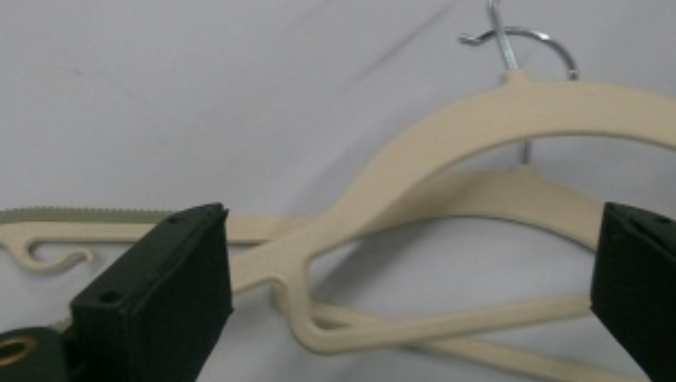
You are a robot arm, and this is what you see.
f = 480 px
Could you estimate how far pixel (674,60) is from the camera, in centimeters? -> Around 20.7 centimeters
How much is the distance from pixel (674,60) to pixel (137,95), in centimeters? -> Around 23.6 centimeters
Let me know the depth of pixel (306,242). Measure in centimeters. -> Around 15.8 centimeters
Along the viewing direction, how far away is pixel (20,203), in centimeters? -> Around 17.9 centimeters
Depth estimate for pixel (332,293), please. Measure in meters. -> Around 0.158 meters
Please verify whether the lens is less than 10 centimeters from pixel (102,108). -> No
